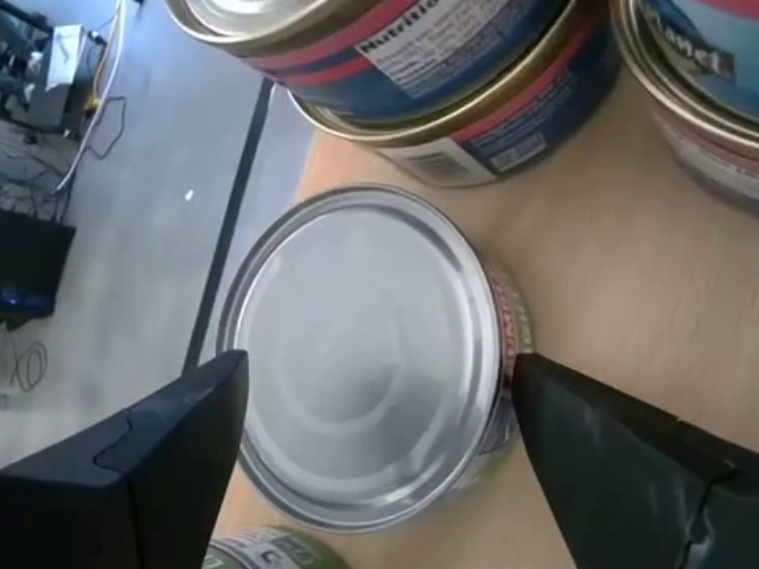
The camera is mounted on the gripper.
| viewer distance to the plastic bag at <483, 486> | No plastic bag visible. |
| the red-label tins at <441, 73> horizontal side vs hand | Right. |
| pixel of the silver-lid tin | <369, 373> |
